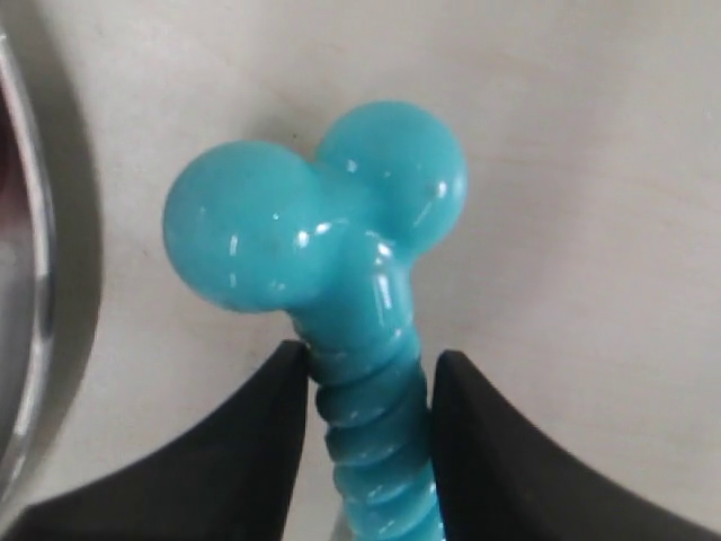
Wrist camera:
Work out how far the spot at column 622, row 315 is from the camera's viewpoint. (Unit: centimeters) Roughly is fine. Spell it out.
sixteen centimetres
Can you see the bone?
yep
